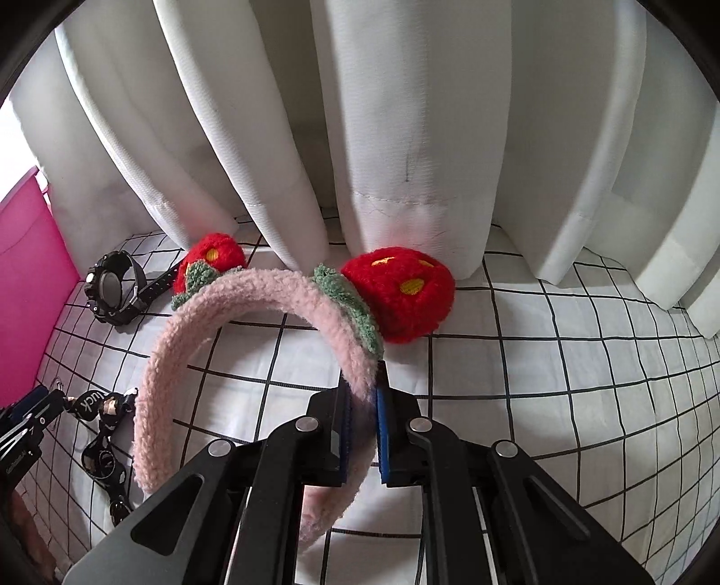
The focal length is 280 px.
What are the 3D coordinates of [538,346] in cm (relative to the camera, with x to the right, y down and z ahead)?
(9.9, 2.3, 13.2)

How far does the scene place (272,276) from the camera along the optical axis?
0.389 feet

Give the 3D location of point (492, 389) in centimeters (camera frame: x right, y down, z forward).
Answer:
(6.4, 4.1, 12.2)

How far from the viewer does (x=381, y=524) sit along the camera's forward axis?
9.0 centimetres

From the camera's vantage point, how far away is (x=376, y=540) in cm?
8.5

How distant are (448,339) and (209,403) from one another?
0.131 m

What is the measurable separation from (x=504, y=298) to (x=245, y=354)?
15.4cm

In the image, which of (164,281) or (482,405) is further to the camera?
(164,281)

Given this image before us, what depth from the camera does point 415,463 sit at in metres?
0.064

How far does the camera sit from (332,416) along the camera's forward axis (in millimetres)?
82

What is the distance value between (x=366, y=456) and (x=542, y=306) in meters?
0.136

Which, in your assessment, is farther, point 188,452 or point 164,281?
point 164,281

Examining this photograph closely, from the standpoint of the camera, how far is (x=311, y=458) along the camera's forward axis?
6.5 centimetres

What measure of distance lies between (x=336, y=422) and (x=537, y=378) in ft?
0.358

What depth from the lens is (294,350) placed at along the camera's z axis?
0.465ft

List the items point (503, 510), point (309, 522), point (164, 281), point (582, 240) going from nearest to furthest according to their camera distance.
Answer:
point (503, 510) → point (309, 522) → point (582, 240) → point (164, 281)

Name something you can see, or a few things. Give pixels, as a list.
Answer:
- headband (270, 306)

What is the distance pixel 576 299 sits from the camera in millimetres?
148
